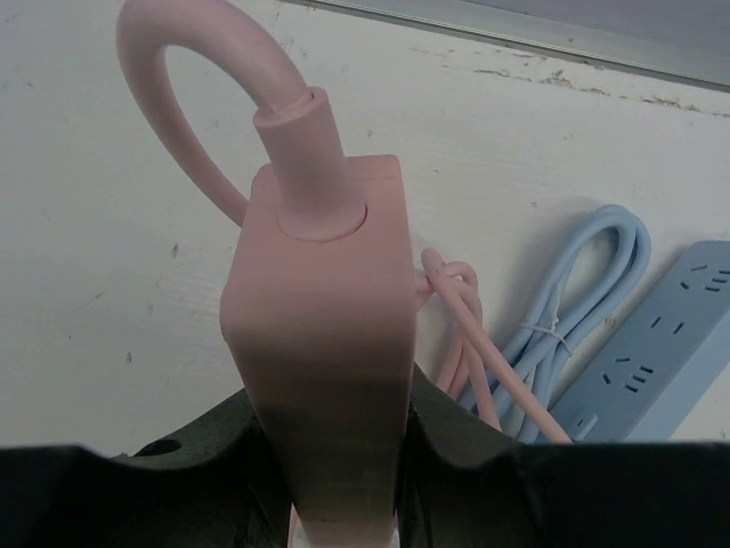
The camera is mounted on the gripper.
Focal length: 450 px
Compute the depth of the spot at (x=282, y=321) in camera coordinates. Roughly is fine.
6 cm

Distance of the spot at (x=542, y=384) from the lens? Roughly is fine.
24 cm

Camera distance of the spot at (x=657, y=274)? Roughly is fine.
26 cm

What distance separates the spot at (x=656, y=295) from the camera? Roughly is fine.
25 cm

